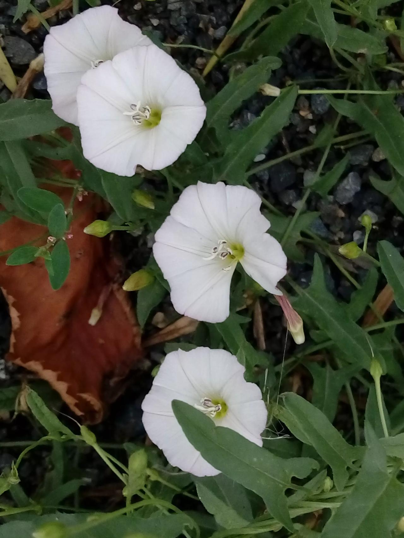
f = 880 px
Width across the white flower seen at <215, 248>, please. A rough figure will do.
1 inch
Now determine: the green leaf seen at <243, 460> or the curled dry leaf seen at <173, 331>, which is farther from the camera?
the curled dry leaf
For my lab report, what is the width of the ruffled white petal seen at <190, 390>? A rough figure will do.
1 inch
